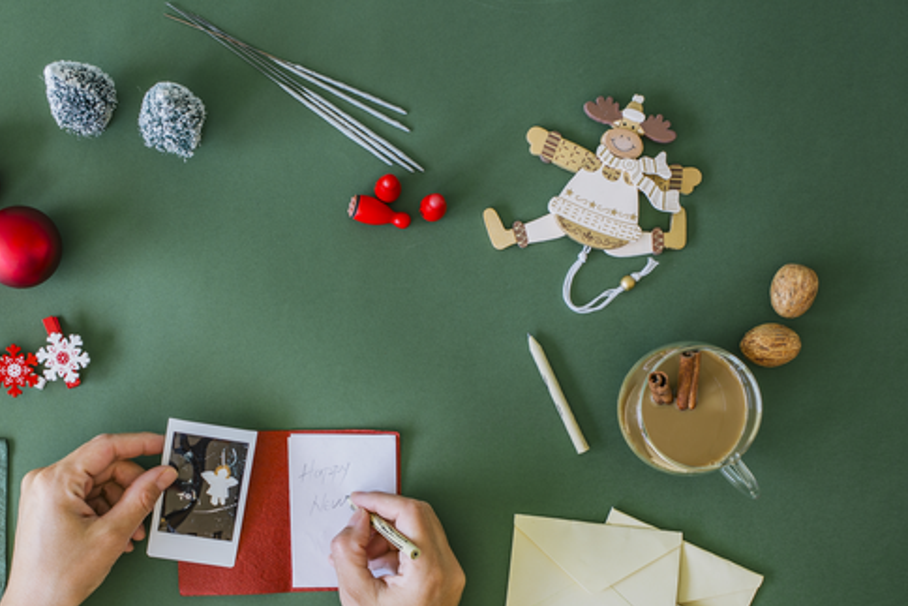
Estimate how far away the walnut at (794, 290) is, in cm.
68.6
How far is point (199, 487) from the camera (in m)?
0.699
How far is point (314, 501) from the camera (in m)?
0.704
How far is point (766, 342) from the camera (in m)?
0.682
